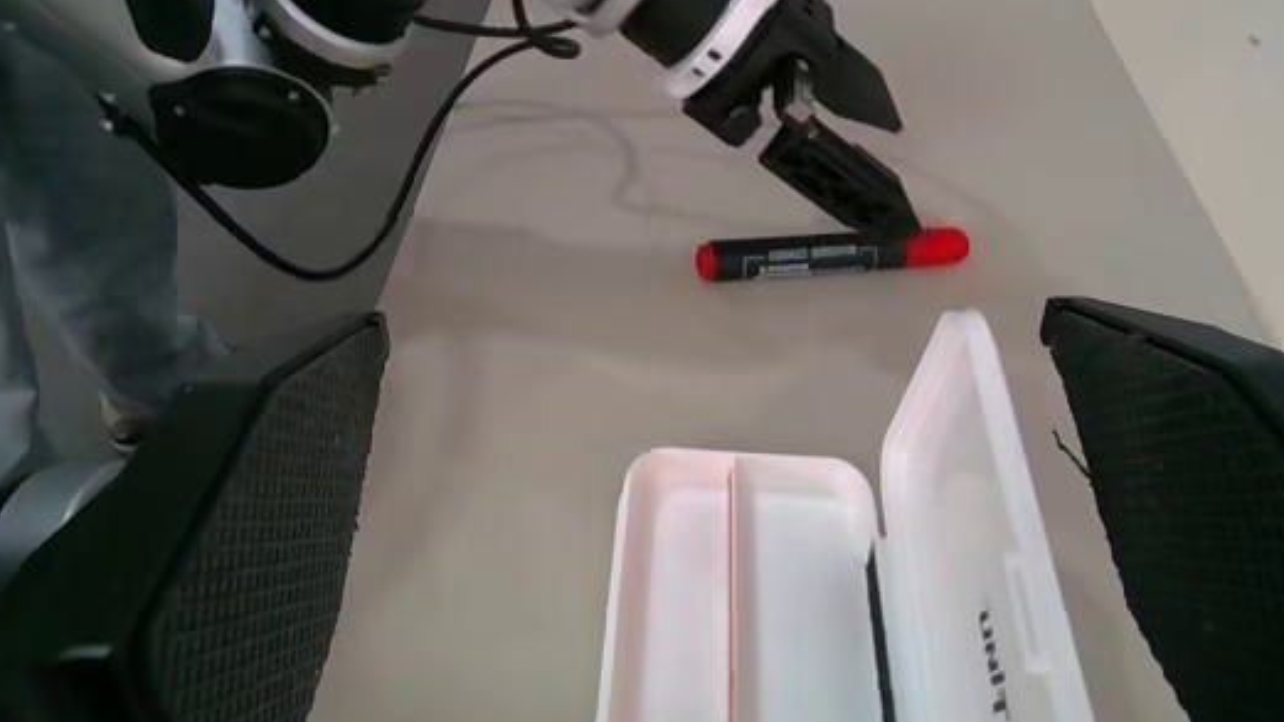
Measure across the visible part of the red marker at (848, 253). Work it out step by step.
Actual span ≈ 12.2 cm
Opposite edges: (696, 262), (966, 247)
Apparent span = √((966 − 696)² + (262 − 247)²) = 270 px
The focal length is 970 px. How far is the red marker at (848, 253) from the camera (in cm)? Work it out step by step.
Depth = focal length × actual span ÷ apparent span = 970 × 12.2 ÷ 270 = 43.8 cm
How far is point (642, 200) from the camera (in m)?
0.46
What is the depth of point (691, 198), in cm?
46.1
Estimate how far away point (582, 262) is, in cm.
43.2
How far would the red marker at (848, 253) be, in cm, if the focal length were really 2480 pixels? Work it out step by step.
Depth = focal length × actual span ÷ apparent span = 2480 × 12.2 ÷ 270 = 112.1 cm
